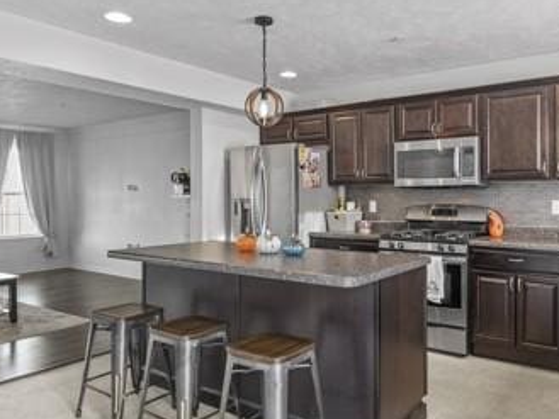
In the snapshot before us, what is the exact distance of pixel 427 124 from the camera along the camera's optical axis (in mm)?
4508

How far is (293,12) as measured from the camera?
337 cm

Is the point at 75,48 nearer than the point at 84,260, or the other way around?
the point at 75,48

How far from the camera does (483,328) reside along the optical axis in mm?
3861

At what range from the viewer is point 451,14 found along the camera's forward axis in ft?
10.9

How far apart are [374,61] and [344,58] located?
31 centimetres

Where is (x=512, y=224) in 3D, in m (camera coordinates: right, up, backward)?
(2.11, -0.14, -4.37)

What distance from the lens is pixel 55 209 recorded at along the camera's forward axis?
29.5 feet

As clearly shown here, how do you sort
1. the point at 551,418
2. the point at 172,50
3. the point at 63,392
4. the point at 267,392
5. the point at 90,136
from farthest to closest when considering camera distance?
the point at 90,136, the point at 172,50, the point at 63,392, the point at 551,418, the point at 267,392

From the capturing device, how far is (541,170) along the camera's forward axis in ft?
12.8

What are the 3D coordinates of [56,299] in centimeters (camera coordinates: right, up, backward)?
(-274, -112, -648)

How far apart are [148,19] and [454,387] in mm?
3275

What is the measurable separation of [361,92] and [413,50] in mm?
1323

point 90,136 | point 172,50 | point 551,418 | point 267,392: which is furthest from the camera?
point 90,136

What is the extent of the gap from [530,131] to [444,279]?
1.40 metres

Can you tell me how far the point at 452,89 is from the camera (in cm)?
470

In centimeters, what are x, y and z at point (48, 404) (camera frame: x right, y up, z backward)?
(-142, -121, -325)

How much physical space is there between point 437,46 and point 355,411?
2.97 m

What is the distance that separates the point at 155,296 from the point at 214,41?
201cm

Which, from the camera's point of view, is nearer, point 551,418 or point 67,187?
point 551,418

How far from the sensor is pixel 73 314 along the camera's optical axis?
564 centimetres

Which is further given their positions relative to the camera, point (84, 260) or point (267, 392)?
point (84, 260)

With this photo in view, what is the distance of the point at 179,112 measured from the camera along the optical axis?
716 cm
